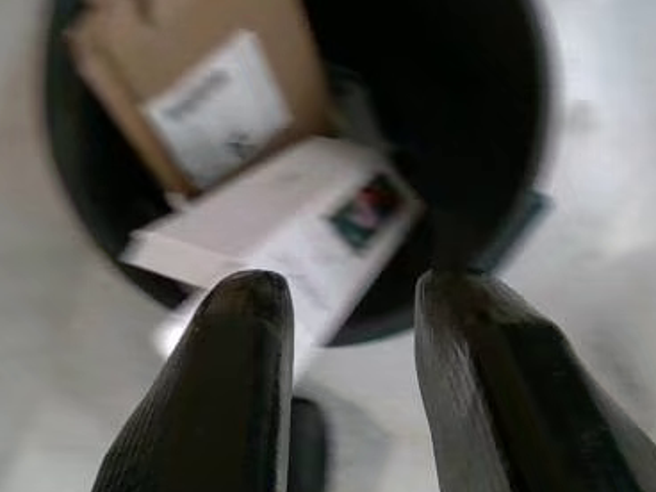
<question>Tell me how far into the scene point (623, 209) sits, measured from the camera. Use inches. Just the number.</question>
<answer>27.8</answer>
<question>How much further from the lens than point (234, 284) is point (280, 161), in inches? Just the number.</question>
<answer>16.2</answer>
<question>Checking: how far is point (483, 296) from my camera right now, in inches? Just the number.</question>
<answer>3.3</answer>
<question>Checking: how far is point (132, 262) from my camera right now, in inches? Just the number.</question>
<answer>15.7</answer>
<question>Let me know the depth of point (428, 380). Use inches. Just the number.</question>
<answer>3.9</answer>
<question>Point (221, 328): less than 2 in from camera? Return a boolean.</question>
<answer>False</answer>
